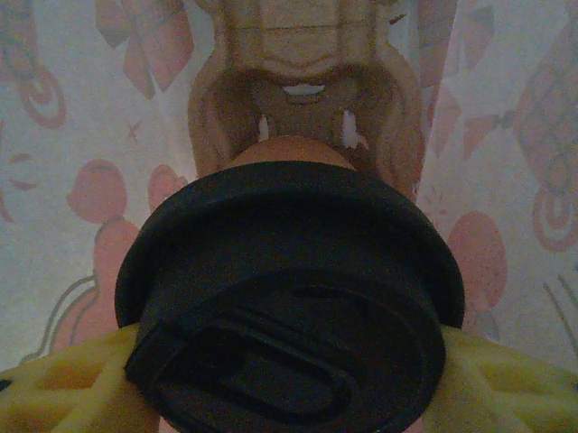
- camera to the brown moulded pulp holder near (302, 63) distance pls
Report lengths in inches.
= 5.9
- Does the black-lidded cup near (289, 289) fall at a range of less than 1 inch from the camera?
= no
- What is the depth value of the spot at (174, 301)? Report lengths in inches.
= 2.4
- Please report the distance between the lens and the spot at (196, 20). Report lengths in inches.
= 6.9
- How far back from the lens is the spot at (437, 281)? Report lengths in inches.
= 3.1
